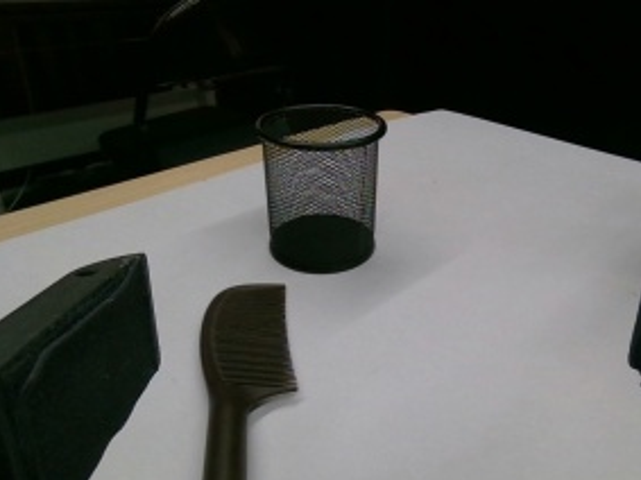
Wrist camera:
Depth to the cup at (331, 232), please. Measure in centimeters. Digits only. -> 34.6
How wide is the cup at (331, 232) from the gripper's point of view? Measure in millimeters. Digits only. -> 76
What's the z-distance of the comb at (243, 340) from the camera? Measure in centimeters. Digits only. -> 29.1
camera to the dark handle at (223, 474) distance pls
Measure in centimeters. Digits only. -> 20.6
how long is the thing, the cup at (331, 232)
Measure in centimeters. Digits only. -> 12.8
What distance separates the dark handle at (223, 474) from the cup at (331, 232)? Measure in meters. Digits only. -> 0.184
